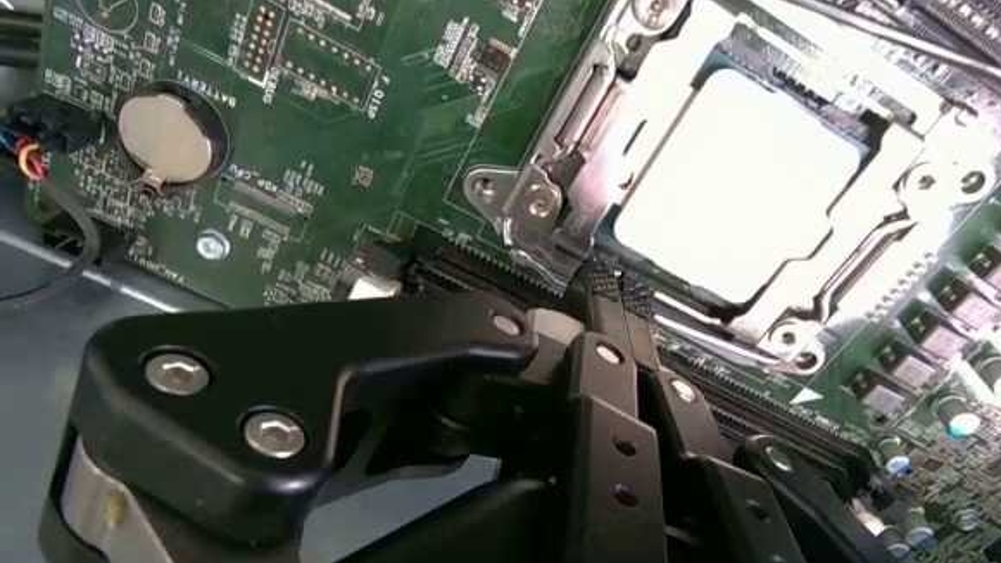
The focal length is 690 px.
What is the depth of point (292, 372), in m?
0.080
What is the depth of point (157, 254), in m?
0.170
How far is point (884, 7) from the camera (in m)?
0.131
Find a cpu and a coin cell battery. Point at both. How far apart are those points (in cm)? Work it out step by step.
Cpu: at (741, 185), depth ≈ 14.6 cm
Coin cell battery: at (166, 135), depth ≈ 14.7 cm
Gap in the image plane ≈ 12.4 cm
Depth gap = 14.7 − 14.6 = 0.1 cm
Total distance = √(gap in the image plane² + depth gap²) = √(12.4² + 0.1²) = 12.4 cm
